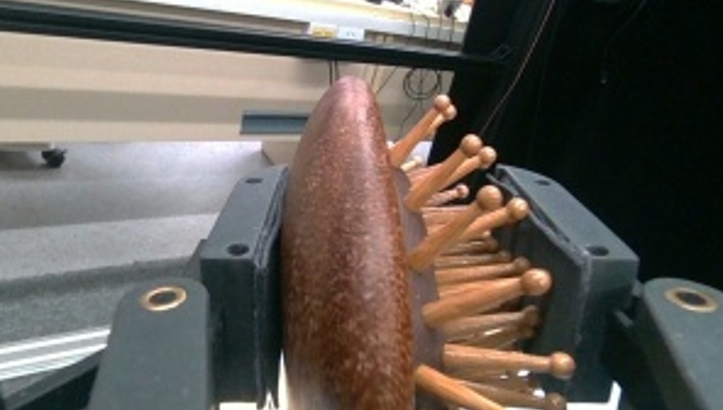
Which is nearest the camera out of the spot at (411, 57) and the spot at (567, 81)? spot at (411, 57)
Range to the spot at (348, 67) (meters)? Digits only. 1.48
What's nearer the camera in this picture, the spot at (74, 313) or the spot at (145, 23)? spot at (145, 23)
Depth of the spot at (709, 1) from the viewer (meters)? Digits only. 1.13
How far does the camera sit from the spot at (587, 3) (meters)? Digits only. 1.29
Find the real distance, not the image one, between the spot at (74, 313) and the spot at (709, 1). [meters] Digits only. 1.56
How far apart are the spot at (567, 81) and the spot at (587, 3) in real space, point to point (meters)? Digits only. 0.19
